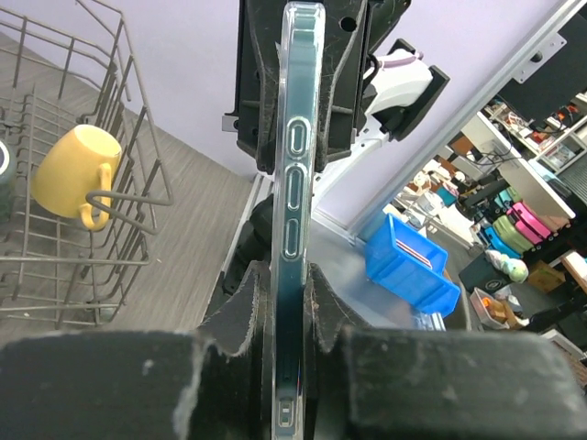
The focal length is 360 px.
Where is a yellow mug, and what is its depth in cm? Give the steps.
Location: (80, 165)
Endpoints: (62, 216), (101, 129)
Span in pixels = √((101 − 62)² + (216 − 129)²) = 95 px
Real span ≈ 12.0 cm
Depth = focal length × real span ÷ span in pixels = 360 × 12.0 ÷ 95 = 45.5 cm
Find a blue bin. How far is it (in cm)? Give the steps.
Location: (392, 268)
Endpoints: (369, 239), (458, 298)
Span in pixels = √((458 − 369)² + (298 − 239)²) = 107 px
Real span ≈ 25.3 cm
Depth = focal length × real span ÷ span in pixels = 360 × 25.3 ÷ 107 = 85.1 cm
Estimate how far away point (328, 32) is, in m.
0.164
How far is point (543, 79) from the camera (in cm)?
84.5
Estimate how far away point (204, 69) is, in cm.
76.3
